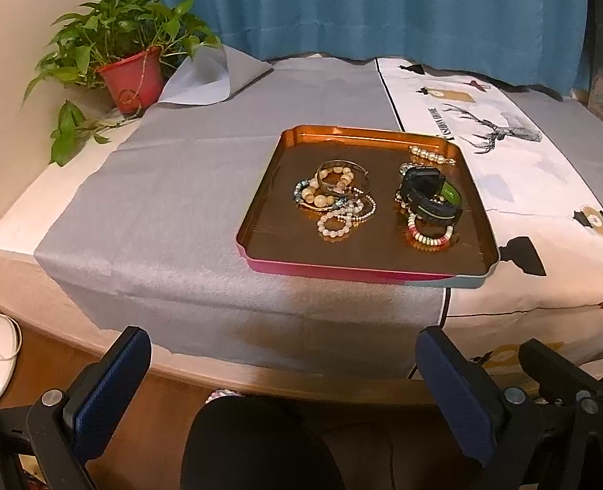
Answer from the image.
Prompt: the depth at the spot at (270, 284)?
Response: 28.0 cm from the camera.

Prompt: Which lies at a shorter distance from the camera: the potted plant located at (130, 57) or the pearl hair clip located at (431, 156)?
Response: The pearl hair clip is closer to the camera.

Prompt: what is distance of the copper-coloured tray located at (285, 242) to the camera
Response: About 31.2 cm from the camera.

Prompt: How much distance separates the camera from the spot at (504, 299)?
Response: It's about 24.9 cm away.

